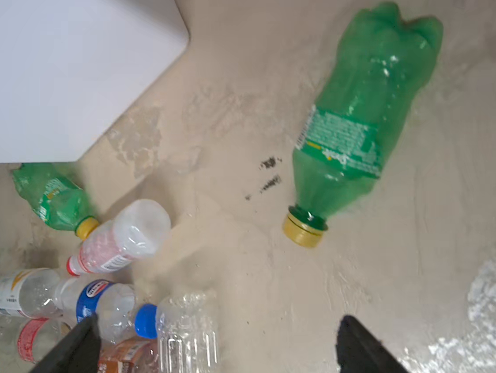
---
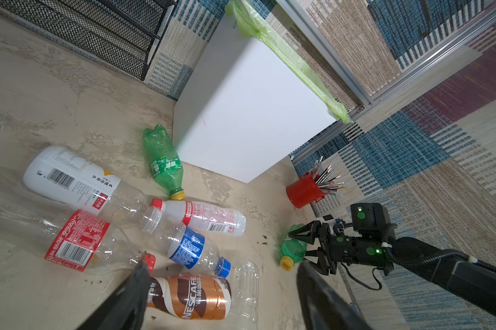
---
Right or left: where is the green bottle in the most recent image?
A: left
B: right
A
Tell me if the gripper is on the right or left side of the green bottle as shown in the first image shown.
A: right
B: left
B
